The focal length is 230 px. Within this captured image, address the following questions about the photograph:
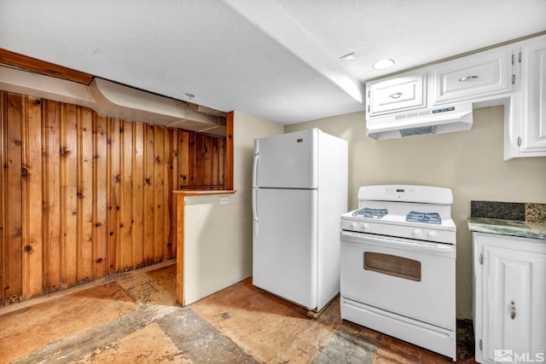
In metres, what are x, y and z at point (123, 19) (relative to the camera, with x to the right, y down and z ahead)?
(-0.77, -0.83, 1.20)

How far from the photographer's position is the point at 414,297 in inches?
67.1

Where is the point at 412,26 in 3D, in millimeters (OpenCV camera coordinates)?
(876, -975, 1467)

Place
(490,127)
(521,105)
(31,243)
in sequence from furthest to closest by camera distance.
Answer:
1. (31,243)
2. (490,127)
3. (521,105)

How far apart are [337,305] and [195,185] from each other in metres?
2.61

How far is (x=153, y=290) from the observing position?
2600 millimetres

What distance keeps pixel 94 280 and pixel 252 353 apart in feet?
7.48

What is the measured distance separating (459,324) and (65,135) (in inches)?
167

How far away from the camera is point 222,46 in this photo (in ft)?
4.70

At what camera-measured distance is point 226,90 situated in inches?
84.0

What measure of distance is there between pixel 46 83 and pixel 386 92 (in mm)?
3142

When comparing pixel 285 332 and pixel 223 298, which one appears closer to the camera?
pixel 285 332

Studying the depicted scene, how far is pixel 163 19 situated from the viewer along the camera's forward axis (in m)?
1.20

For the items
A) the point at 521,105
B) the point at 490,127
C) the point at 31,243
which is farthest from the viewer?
the point at 31,243

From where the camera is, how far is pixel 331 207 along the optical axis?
7.77 feet

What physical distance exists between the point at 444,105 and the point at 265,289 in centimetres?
234

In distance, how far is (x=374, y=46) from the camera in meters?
1.67

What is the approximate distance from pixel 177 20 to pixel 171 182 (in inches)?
103

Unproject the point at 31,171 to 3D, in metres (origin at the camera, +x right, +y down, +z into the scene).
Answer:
(-2.43, -0.10, 2.34)

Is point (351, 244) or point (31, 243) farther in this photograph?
point (31, 243)

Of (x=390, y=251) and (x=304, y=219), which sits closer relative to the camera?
(x=390, y=251)

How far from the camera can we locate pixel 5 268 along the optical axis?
223cm

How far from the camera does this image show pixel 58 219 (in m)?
2.53
